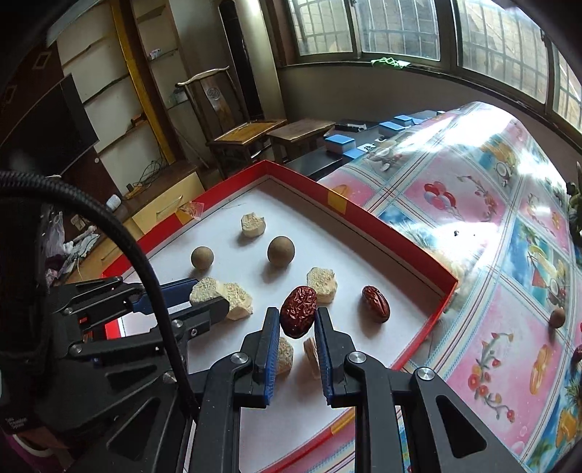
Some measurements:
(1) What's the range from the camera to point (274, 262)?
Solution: 19.2 centimeters
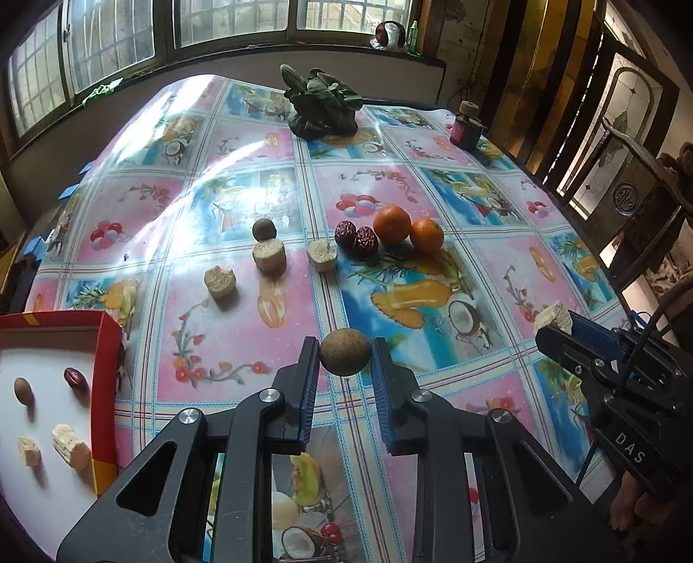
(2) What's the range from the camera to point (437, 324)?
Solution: 20.3 centimeters
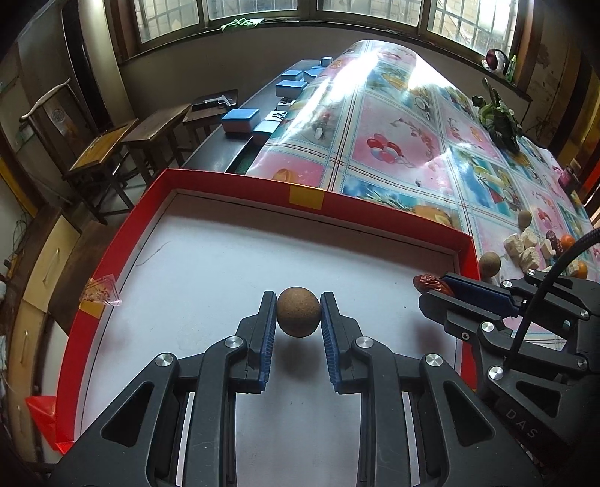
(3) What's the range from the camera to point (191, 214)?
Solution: 17.9 centimeters
